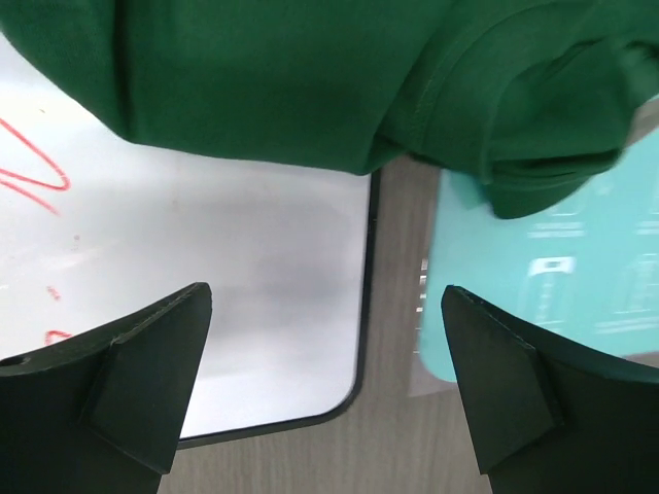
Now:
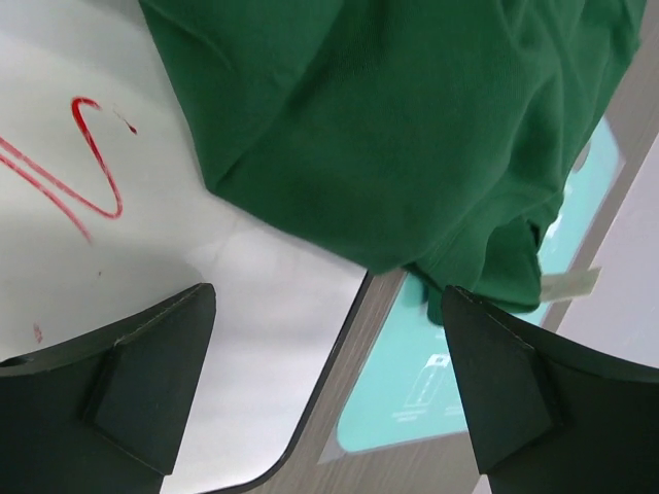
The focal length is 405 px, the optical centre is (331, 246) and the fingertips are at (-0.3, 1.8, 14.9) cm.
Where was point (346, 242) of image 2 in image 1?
[279, 147]
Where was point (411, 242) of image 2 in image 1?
[346, 121]
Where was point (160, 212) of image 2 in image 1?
[101, 174]
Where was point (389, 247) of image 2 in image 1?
[326, 136]
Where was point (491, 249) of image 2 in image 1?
[542, 96]
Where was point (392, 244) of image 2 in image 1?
[324, 132]
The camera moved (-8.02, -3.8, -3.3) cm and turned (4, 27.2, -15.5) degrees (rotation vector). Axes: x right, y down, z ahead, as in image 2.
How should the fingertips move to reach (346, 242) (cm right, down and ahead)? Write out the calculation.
Same point in image 1: (279, 147)
Lens distortion: small
Without the rotation = (279, 147) rotated by (-4, -27.2, 15.5) degrees = (91, 121)
Parallax in x = 91 - 346 = -255 px
Pixels from centre = 91 - 331 = -240 px
Depth = (focal length * move right - pixels from centre * move ahead) / parallax = (405 * (-8.02) - (-240) * (-3.3)) / (-255) = (-3248.1 - 792) / (-255) = -4040.1 / (-255) = 15.8 cm
Right of the camera = (x - centre x) * depth / focal length = (346 - 331) * 15.8 / 405 = 0.6 cm
Down from the camera = (y - centre y) * depth / focal length = (242 - 246) * 15.8 / 405 = -0.2 cm
From the fingertips = (right, down, depth) - fingertips = (0.6, -0.2, 15.8) - (-0.3, 1.8, 14.9) = (0.9, -2.0, 0.9) cm
Between the fingers? no
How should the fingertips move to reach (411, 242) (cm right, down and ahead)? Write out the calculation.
Same point in image 1: (346, 121)
Lens distortion: small
Without the rotation = (346, 121) rotated by (-4, -27.2, 15.5) degrees = (179, 125)
Parallax in x = 179 - 411 = -232 px
Pixels from centre = 179 - 331 = -152 px
Depth = (focal length * move right - pixels from centre * move ahead) / parallax = (405 * (-8.02) - (-152) * (-3.3)) / (-232) = (-3248.1 - 501.6) / (-232) = -3749.7 / (-232) = 16.2 cm
Right of the camera = (x - centre x) * depth / focal length = (411 - 331) * 16.2 / 405 = 3.2 cm
Down from the camera = (y - centre y) * depth / focal length = (242 - 246) * 16.2 / 405 = -0.2 cm
From the fingertips = (right, down, depth) - fingertips = (3.2, -0.2, 16.2) - (-0.3, 1.8, 14.9) = (3.5, -2.0, 1.3) cm
Between the fingers? no
